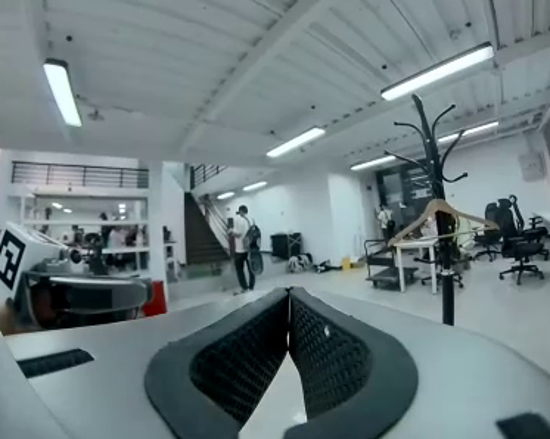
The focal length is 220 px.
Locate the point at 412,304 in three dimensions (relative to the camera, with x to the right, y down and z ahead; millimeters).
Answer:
(1783, 1177, 2643)

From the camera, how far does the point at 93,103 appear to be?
2.238 meters

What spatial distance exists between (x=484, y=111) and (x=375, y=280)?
148.47 inches

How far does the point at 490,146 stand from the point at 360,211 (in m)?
3.612

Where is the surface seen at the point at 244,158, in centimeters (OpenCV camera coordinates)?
(-67.9, -131.1, 466.9)

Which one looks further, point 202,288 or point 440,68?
point 202,288

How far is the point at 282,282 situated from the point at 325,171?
270.3 centimetres

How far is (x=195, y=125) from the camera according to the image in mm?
3081

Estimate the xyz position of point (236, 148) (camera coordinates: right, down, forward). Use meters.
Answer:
(-0.780, -1.419, 4.278)

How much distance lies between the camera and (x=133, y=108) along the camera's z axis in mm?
2547

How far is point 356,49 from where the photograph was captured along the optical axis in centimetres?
174.4

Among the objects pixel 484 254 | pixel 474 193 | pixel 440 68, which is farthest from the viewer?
pixel 474 193

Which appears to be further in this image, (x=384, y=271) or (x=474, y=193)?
(x=474, y=193)

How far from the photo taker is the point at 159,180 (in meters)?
3.893

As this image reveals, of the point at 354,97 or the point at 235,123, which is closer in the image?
the point at 354,97

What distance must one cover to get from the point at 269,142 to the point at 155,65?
2532mm

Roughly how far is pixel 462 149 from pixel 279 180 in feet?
16.000

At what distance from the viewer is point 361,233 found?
5552mm

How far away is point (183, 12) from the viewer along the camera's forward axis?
1228mm

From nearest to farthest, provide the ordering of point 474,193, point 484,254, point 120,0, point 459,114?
point 120,0, point 459,114, point 484,254, point 474,193

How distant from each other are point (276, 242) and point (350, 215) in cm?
211.2

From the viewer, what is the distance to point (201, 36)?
4.968ft

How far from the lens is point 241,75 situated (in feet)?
6.286
